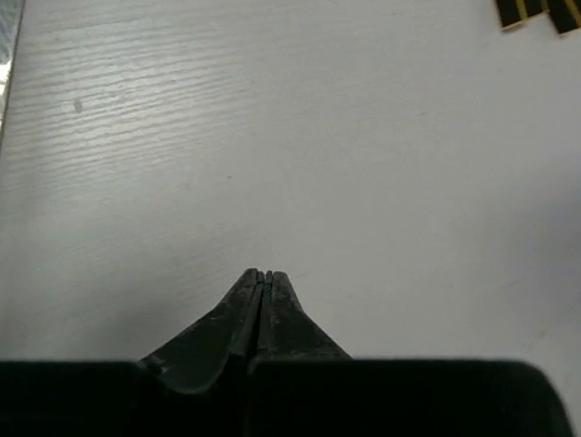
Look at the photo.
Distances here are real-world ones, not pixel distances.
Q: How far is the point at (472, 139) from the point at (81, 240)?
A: 27 cm
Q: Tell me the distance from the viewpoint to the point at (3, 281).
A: 25 cm
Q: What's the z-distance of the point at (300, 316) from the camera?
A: 10 cm
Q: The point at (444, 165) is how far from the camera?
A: 35 cm
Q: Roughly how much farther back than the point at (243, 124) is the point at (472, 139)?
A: 6 cm
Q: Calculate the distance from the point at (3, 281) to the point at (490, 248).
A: 32 cm
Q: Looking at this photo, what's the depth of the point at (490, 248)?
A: 37 cm
